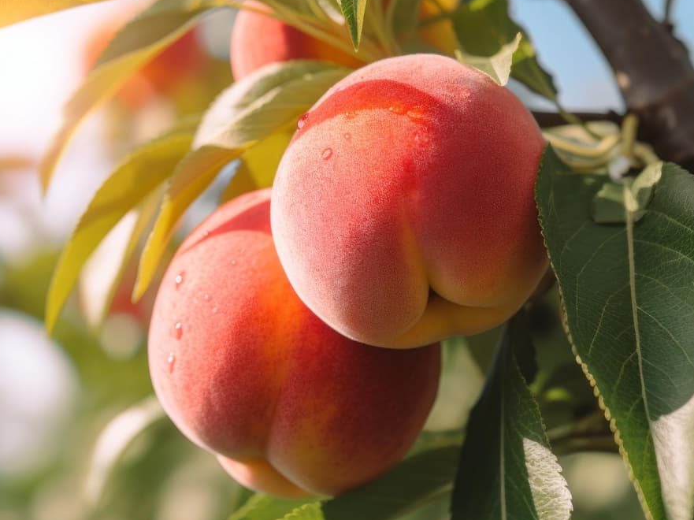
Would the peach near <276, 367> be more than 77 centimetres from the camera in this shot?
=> no
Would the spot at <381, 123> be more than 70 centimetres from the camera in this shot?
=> no
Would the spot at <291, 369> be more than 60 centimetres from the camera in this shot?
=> no
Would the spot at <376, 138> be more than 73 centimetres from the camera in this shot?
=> no
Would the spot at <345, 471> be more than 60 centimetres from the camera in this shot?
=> no
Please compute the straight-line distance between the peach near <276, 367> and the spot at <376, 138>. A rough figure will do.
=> approximately 0.06 metres
